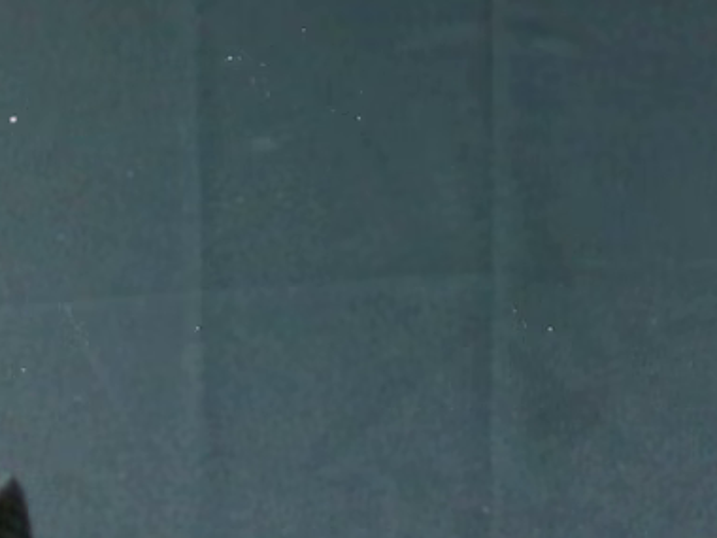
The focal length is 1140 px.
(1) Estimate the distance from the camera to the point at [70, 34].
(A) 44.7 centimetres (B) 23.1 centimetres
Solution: (A) 44.7 centimetres
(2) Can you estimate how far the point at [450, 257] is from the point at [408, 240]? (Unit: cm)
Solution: 1.6 centimetres
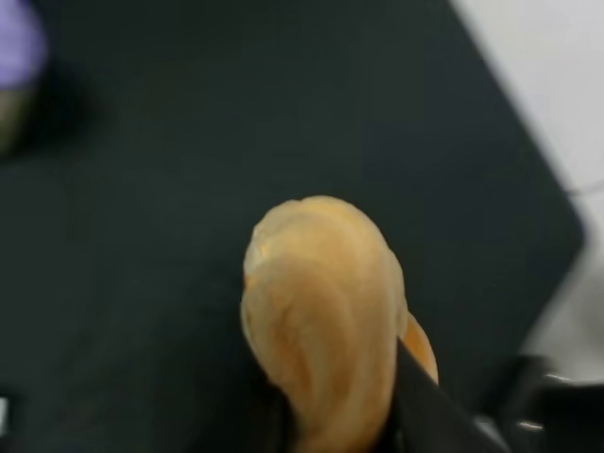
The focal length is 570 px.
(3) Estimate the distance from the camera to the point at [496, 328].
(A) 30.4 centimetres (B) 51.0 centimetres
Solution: (B) 51.0 centimetres
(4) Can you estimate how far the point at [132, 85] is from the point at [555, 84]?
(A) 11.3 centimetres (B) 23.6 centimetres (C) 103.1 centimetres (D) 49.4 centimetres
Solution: (D) 49.4 centimetres
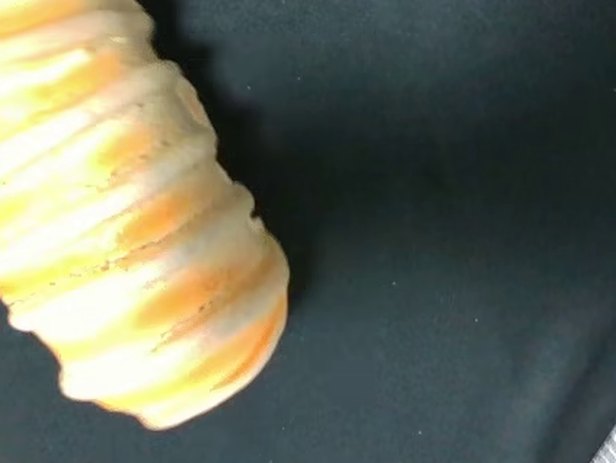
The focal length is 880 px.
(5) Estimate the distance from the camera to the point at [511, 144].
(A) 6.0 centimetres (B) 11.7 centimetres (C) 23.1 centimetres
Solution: (C) 23.1 centimetres
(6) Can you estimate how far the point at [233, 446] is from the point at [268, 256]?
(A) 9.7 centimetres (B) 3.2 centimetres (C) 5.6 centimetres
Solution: (A) 9.7 centimetres
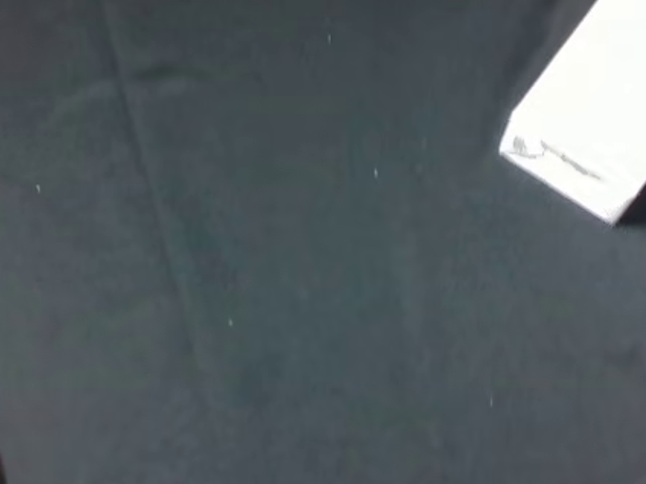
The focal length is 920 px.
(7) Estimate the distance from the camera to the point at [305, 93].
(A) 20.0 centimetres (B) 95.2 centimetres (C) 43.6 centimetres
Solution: (C) 43.6 centimetres
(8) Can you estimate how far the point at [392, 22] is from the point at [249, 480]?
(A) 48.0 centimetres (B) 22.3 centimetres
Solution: (B) 22.3 centimetres
